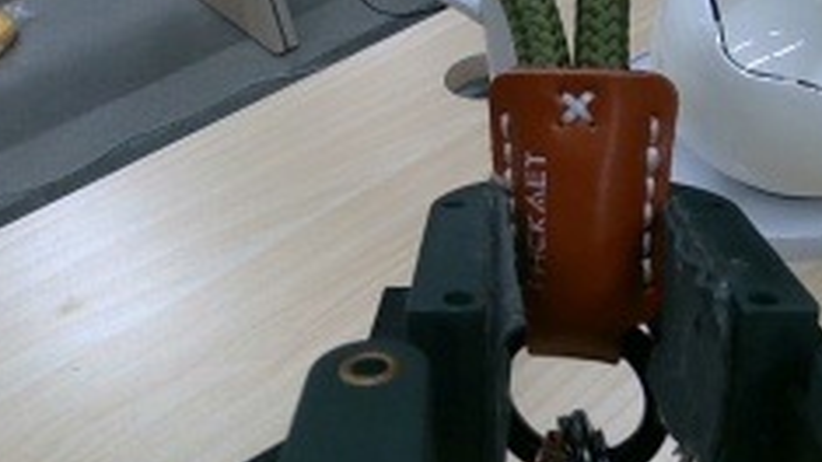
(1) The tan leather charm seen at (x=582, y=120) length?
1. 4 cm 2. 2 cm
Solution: 1.
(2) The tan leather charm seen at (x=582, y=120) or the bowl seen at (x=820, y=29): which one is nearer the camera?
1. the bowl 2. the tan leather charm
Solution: 2.
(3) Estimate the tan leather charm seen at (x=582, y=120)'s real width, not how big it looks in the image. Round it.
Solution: 2 cm
